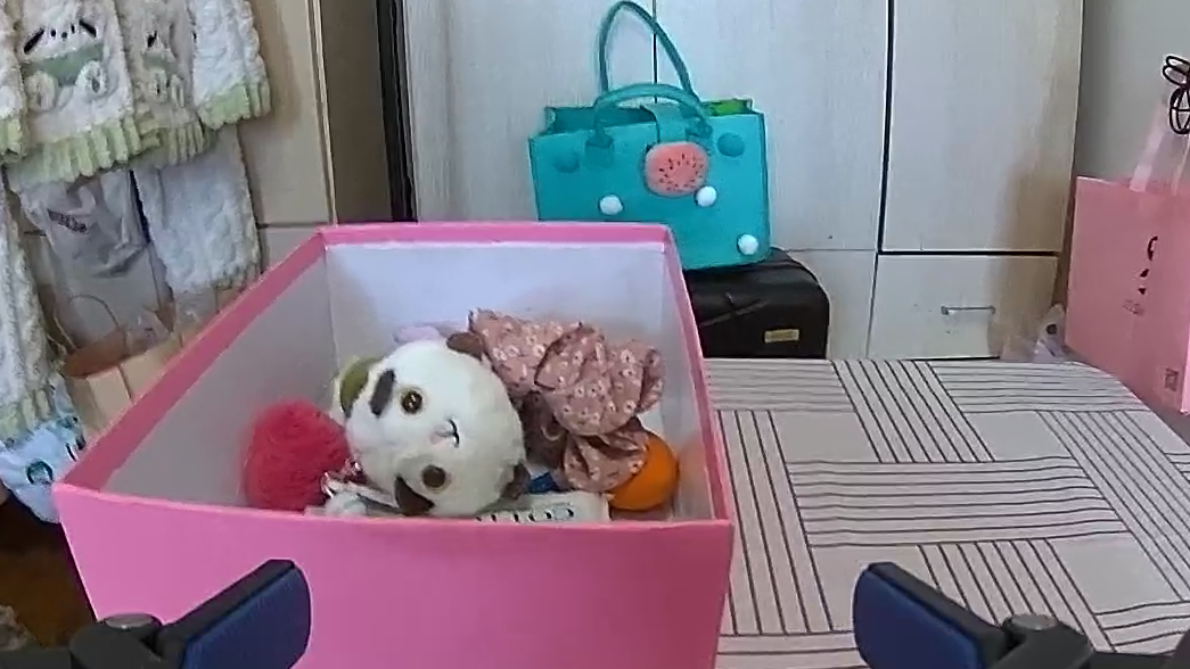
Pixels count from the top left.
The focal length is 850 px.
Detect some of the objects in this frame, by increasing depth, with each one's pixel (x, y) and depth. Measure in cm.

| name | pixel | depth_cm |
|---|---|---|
| panda plush toy | [428, 423] | 33.2 |
| red fluffy ball | [293, 445] | 38.0 |
| orange ball | [655, 484] | 38.4 |
| teal felt handbag | [684, 163] | 101.6 |
| black suitcase | [774, 306] | 107.5 |

